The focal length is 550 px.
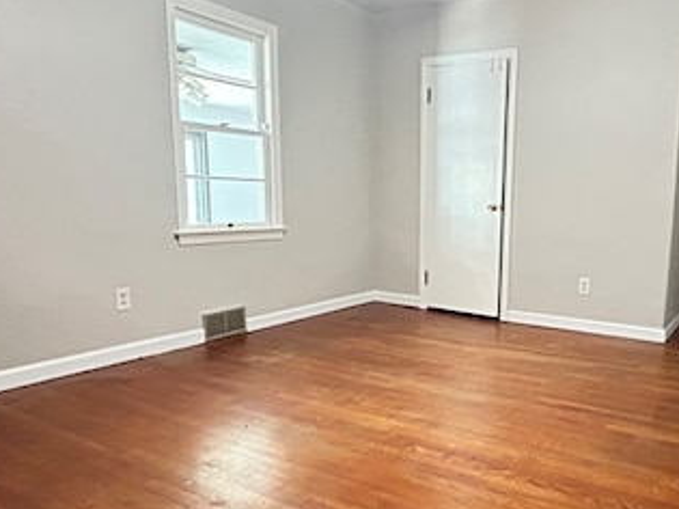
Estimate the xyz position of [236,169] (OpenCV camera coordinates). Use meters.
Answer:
(-0.66, -0.58, 4.15)

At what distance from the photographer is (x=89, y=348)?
335 cm

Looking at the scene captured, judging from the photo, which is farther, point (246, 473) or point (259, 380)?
point (259, 380)

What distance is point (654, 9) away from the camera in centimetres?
341

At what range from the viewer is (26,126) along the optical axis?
10.1 feet

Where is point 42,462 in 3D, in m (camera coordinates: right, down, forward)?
(-1.03, 0.77, 2.23)

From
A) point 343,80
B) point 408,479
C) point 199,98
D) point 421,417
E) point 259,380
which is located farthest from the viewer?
point 343,80

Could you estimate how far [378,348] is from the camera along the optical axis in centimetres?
360

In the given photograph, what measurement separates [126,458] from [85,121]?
73.7 inches

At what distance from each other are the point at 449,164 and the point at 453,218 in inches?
17.7

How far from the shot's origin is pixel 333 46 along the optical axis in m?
4.63

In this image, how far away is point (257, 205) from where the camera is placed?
426 cm

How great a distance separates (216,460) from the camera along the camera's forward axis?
2.13 m

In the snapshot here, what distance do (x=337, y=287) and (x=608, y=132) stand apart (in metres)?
2.52

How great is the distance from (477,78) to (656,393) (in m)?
2.82

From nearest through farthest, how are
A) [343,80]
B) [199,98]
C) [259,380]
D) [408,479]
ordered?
[408,479], [259,380], [199,98], [343,80]

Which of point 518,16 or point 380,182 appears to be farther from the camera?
point 380,182

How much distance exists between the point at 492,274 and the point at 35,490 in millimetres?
3291

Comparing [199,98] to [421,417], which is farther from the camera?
[199,98]

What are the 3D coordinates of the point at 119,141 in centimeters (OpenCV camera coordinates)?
(-114, -61, 342)

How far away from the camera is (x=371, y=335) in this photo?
3.95 metres

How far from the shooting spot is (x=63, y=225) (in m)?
3.23

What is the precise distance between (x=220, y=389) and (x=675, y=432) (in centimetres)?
217
